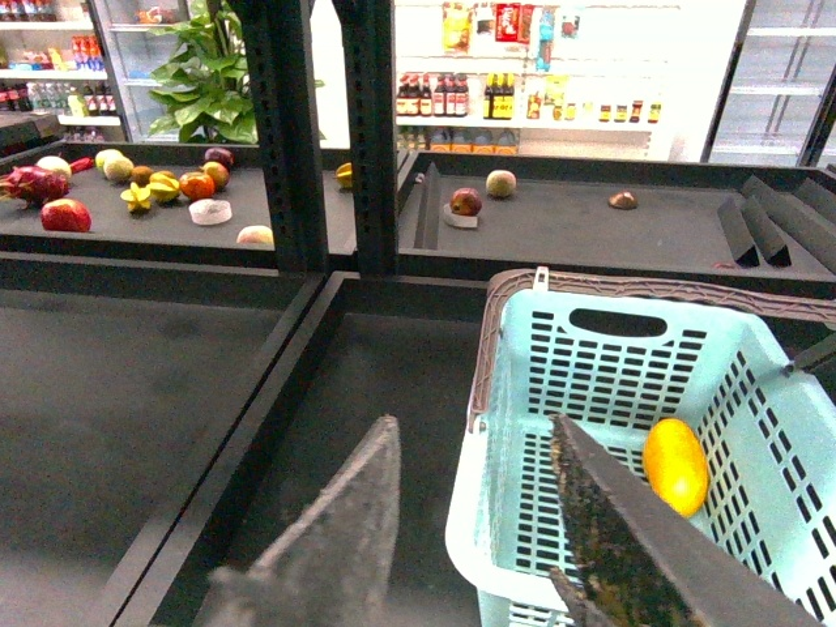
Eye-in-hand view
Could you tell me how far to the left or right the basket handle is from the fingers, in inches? Right 9.6 inches
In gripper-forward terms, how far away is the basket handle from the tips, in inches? Roughly 9.7 inches
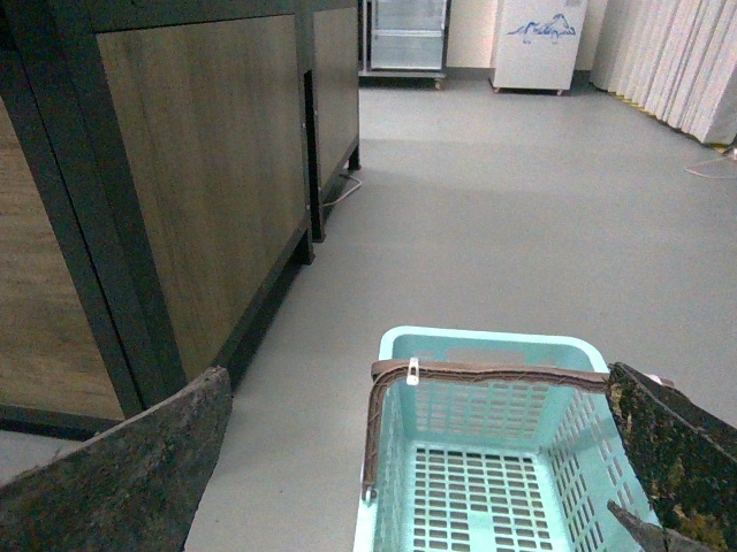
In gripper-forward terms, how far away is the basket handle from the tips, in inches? Roughly 9.9 inches
